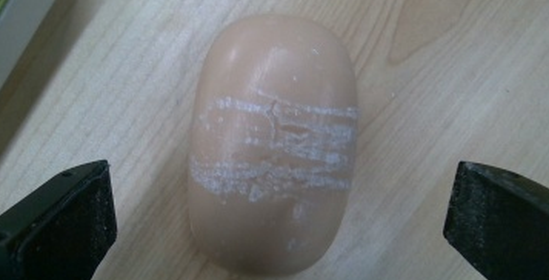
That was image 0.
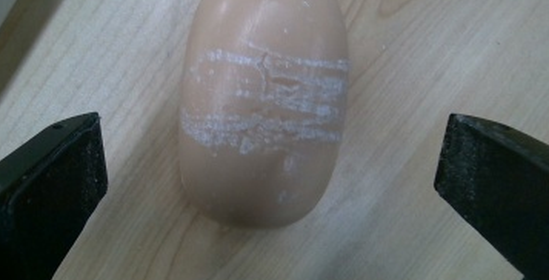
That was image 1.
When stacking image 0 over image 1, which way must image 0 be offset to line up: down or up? up
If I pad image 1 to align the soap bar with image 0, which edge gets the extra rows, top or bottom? top
